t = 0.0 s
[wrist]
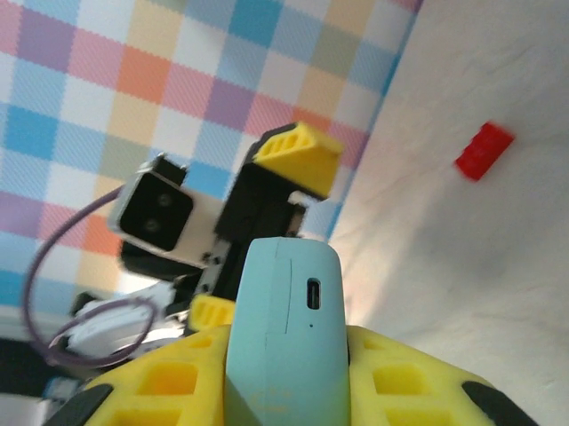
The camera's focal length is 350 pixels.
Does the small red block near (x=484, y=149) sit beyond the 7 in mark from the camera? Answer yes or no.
yes
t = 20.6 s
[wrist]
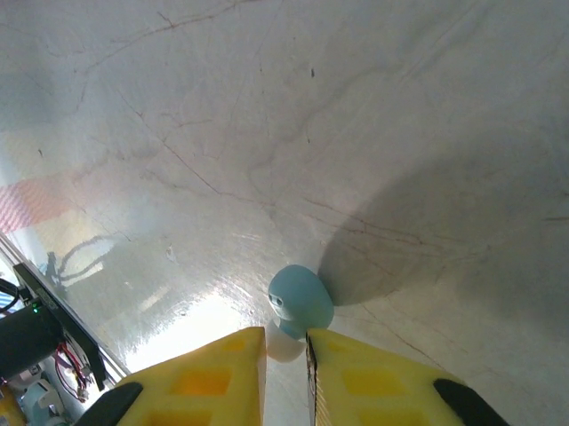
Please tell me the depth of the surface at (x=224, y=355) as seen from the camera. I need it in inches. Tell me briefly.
Its depth is about 2.9 in.
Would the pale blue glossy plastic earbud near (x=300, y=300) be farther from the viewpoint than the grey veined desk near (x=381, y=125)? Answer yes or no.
yes
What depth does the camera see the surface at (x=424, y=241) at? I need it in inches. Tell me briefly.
2.9 in, roughly.
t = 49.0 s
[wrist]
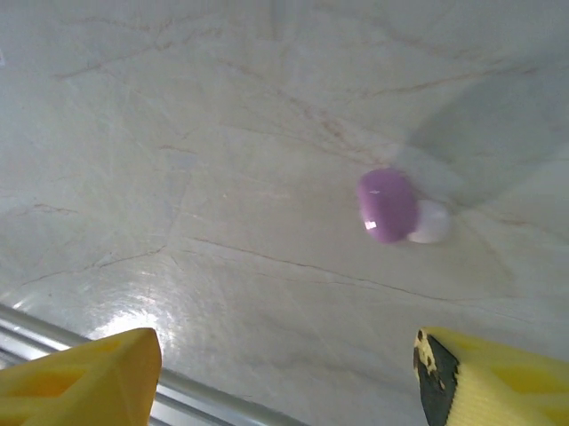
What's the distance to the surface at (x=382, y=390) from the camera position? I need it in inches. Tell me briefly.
The depth is 5.5 in.
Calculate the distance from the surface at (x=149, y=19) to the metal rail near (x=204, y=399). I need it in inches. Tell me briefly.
That's roughly 7.2 in.
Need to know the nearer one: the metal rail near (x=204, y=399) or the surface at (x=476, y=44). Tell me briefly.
That would be the surface at (x=476, y=44).
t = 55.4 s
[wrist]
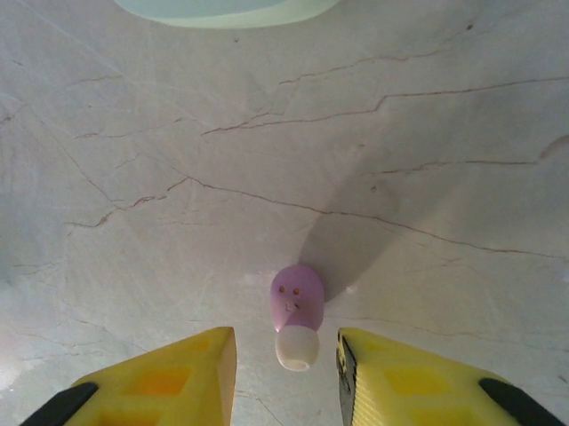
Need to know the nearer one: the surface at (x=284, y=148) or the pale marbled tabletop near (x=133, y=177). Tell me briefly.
That would be the surface at (x=284, y=148).
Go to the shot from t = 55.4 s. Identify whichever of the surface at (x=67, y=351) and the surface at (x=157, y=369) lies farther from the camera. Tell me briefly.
It would be the surface at (x=67, y=351).
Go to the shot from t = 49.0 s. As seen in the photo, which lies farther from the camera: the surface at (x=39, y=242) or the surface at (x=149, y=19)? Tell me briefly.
That would be the surface at (x=39, y=242).
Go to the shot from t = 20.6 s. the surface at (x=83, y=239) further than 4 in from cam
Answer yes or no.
yes
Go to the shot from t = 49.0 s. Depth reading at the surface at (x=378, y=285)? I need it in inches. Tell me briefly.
Depth: 4.7 in.
